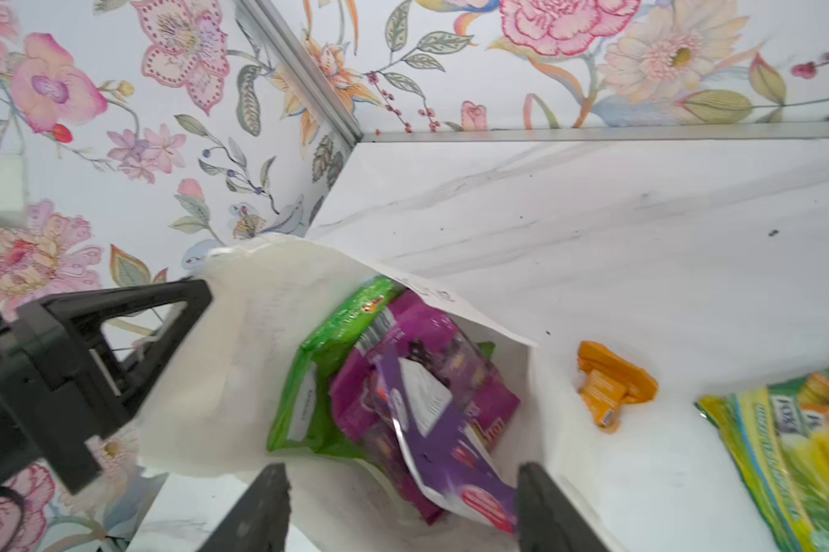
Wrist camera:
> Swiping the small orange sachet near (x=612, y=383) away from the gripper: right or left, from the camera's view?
right
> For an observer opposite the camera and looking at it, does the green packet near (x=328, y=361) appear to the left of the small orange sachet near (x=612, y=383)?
no
